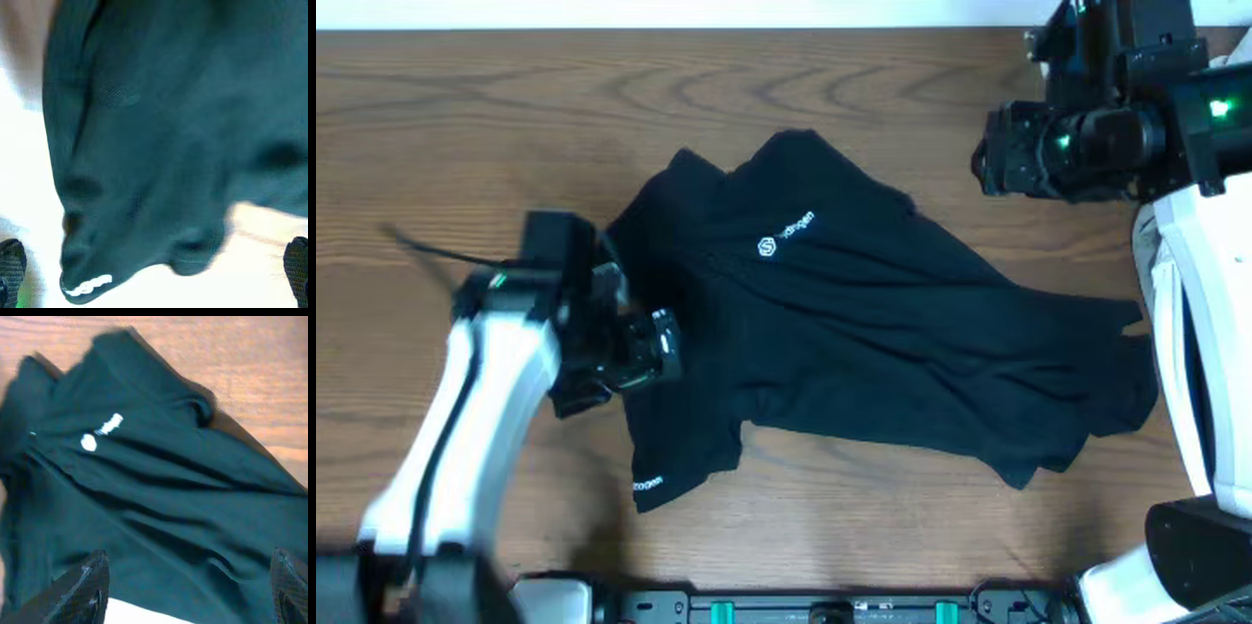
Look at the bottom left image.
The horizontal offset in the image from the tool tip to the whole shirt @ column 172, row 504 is two centimetres to the left.
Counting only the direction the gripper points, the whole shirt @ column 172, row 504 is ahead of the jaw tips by twenty-seven centimetres.
